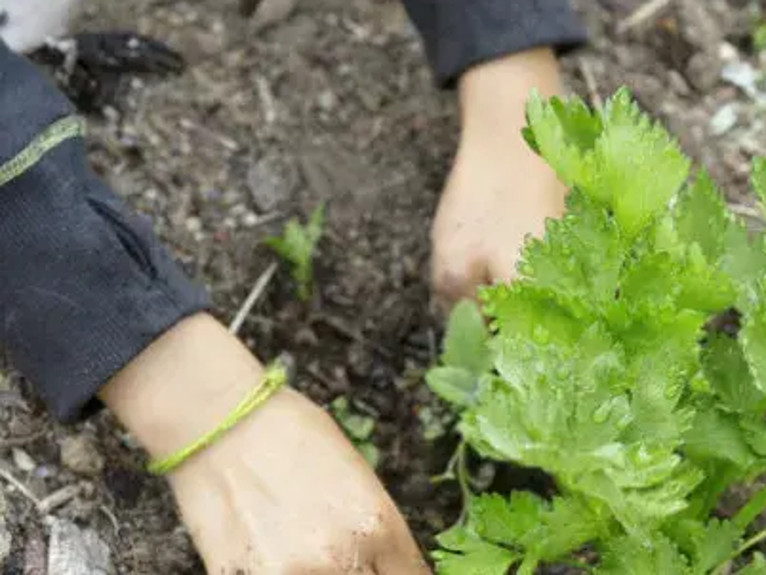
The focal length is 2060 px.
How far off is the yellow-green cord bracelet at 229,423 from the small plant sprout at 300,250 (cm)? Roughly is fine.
The distance is about 12 cm.
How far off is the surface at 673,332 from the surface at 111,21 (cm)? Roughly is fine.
The distance is about 38 cm.
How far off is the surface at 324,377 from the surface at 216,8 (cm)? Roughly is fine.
The distance is about 21 cm.
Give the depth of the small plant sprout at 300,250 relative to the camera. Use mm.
It's 839 mm away.
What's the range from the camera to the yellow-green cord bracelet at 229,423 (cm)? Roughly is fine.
That's 74 cm.
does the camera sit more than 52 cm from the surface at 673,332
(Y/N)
Y.
